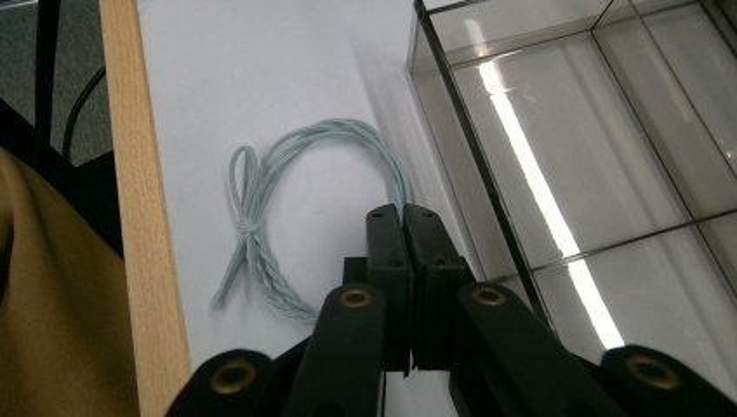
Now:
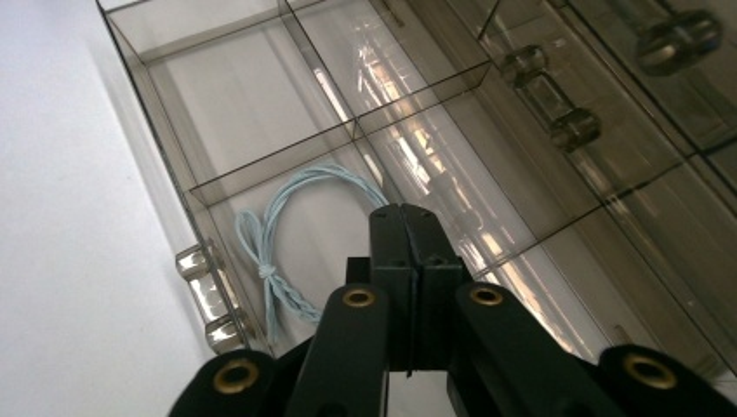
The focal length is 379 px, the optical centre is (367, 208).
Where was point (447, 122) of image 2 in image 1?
out of view
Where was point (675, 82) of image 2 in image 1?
out of view
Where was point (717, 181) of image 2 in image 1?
out of view
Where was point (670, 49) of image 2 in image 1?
out of view
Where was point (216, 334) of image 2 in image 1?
out of view
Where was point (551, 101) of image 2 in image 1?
out of view
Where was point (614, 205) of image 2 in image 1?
out of view
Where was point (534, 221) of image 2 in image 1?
out of view
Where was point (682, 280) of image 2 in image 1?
out of view
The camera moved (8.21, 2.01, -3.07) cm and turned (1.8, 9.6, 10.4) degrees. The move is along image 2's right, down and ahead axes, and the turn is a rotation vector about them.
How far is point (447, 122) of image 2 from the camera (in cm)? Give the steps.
Same point in image 1: out of view, so can't triangulate
Depth by eye ~ 17.0 cm
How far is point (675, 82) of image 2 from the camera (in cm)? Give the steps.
Same point in image 1: out of view, so can't triangulate
Depth by eye ~ 8.7 cm
